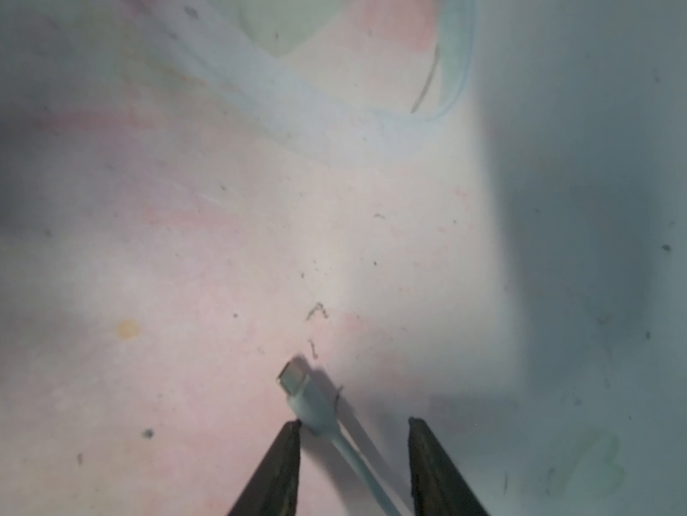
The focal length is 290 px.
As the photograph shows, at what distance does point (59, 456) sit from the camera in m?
0.086

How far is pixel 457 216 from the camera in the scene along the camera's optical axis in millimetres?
99

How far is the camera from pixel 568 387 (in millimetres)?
120

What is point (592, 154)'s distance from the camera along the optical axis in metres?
0.106

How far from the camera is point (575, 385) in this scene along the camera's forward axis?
12.0cm

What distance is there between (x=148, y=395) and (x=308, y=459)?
5.6cm

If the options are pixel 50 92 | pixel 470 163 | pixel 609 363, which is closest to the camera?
pixel 50 92

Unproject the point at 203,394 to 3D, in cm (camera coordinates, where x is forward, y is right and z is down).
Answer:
(9.1, -4.5, 4.1)

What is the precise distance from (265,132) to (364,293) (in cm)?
5.5

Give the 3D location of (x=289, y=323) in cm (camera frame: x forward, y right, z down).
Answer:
(9.3, -1.7, 2.0)

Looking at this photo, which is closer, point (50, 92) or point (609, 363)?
point (50, 92)

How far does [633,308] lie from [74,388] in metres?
0.205

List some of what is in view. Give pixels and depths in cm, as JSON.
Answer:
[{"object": "plug", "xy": [293, 379], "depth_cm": 9.6}, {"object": "mat", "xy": [154, 224], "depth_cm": 8.2}]

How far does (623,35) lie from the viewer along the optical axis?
101 mm

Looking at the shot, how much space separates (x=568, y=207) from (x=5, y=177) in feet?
0.561

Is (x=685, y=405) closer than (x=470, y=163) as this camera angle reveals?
No

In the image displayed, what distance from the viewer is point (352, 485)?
4.20 inches

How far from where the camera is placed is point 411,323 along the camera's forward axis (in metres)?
0.101
